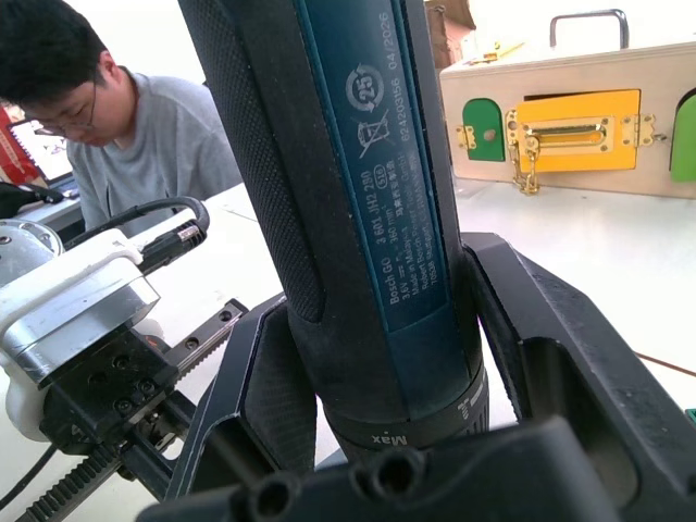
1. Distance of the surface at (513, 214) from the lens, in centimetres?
~40.9 centimetres
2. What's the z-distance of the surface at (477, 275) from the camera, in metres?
~0.071 metres
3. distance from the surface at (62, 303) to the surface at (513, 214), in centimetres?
~38.0 centimetres
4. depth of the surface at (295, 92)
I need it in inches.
~2.2 inches
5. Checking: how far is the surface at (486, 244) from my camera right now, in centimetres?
~7.8 centimetres
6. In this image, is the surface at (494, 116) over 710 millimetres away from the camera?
Nope
